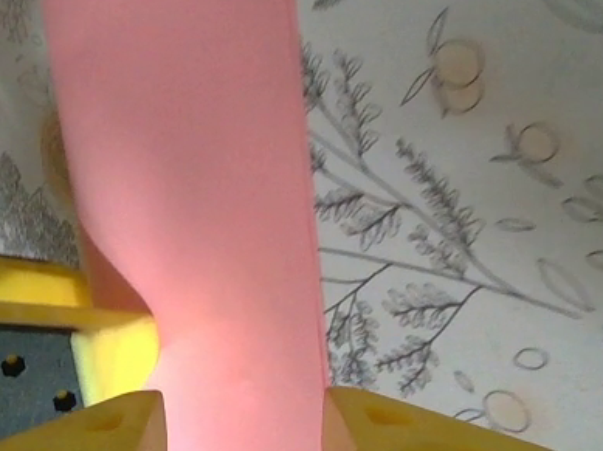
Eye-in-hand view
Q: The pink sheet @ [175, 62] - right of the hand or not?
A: nope
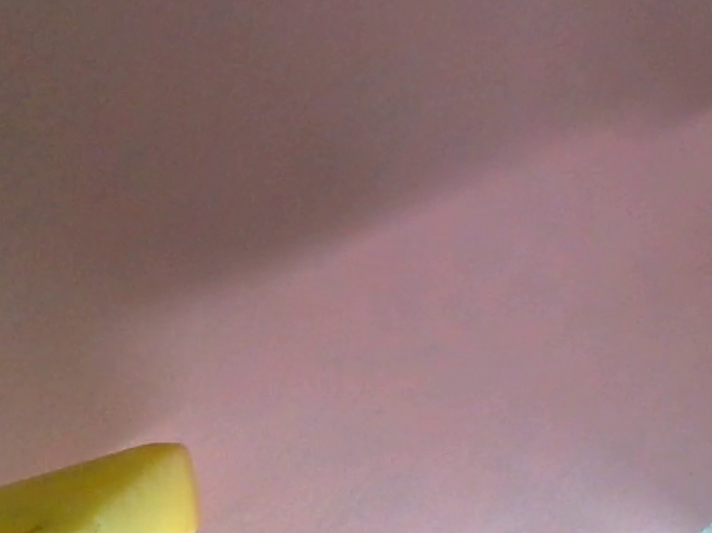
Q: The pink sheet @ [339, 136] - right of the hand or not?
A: nope
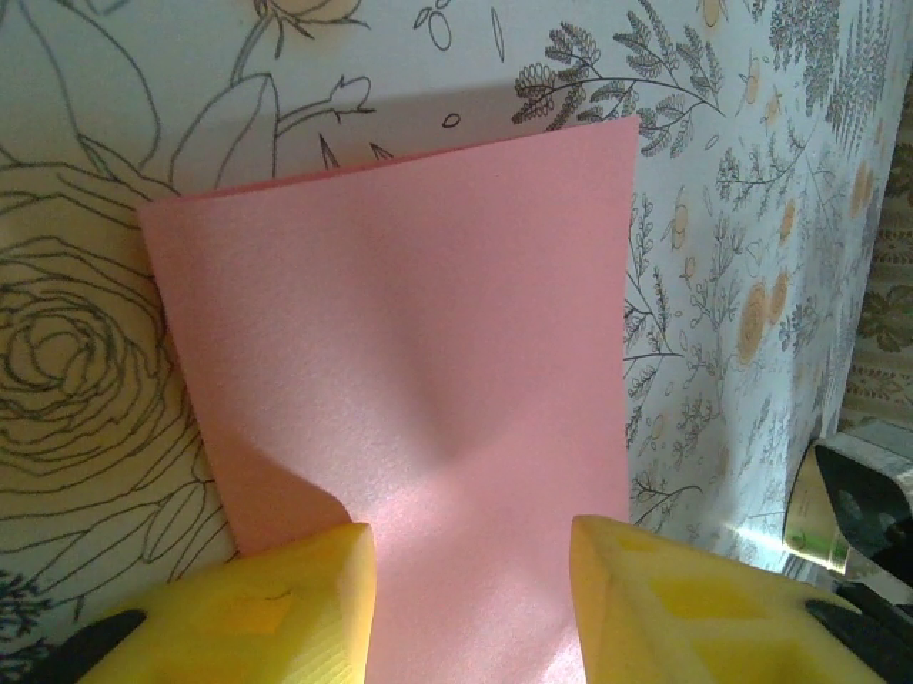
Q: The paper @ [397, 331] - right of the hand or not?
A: nope
